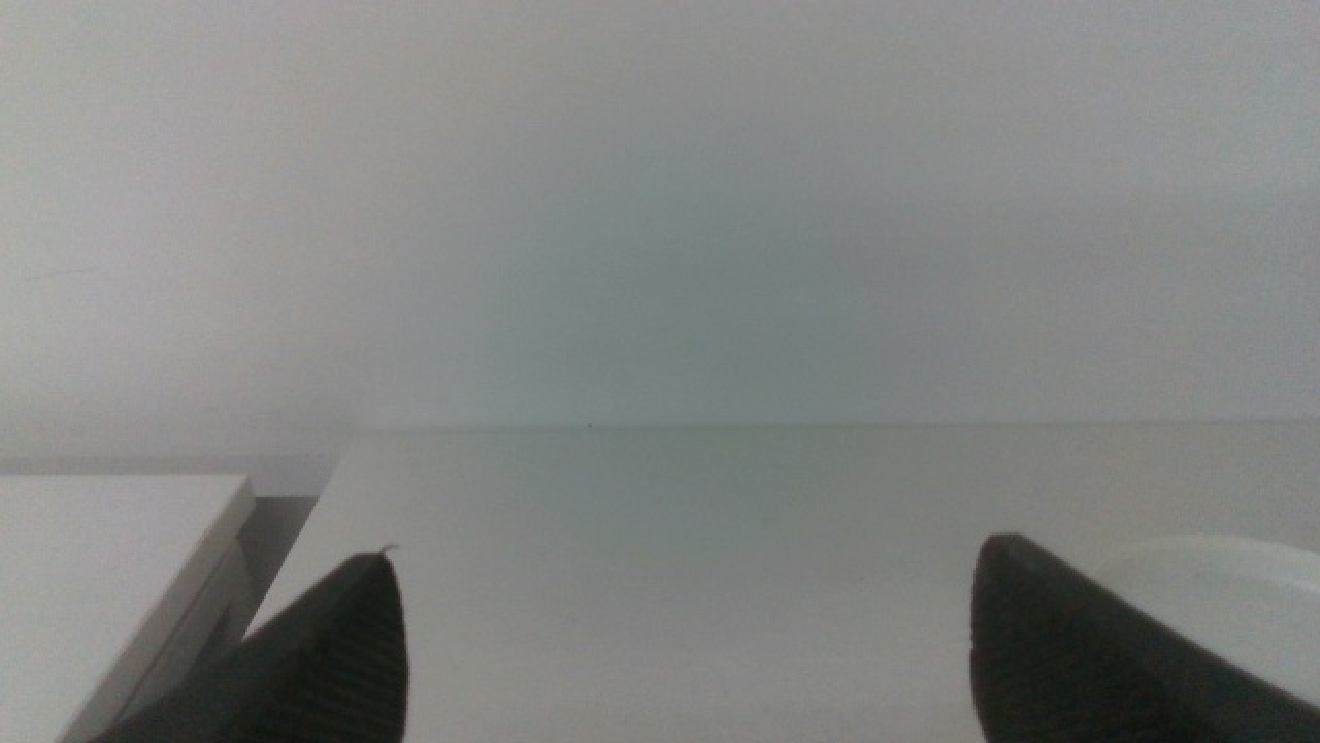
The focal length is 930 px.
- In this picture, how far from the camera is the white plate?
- Maybe 53 centimetres.
